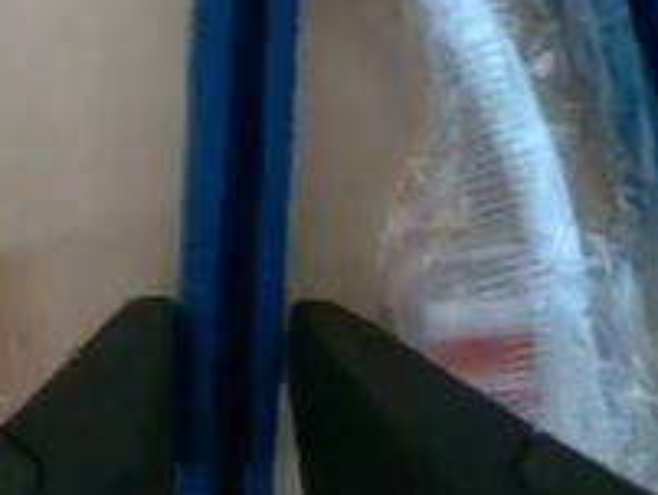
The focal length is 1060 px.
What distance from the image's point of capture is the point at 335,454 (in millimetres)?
90

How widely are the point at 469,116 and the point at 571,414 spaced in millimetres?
27

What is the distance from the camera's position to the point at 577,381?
3.74 inches

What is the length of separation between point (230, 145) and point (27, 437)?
0.126 feet

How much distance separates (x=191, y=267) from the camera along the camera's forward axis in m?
0.104

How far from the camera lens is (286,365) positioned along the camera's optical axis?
0.349 feet

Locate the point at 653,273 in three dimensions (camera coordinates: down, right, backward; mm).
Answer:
(2, 29, -104)

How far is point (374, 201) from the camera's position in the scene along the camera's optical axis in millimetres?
109

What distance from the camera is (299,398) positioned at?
0.330ft

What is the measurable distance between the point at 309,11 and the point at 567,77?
0.083 ft

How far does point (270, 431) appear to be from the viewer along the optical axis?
10.6cm

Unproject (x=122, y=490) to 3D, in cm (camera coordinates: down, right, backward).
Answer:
(1.6, -1.3, -6.8)

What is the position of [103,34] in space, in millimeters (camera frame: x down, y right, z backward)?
(-21, -22, -102)

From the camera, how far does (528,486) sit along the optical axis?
7.0 centimetres

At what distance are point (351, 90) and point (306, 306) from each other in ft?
0.071

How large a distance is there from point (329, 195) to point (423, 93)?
1.4 centimetres

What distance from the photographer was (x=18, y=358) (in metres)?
0.108
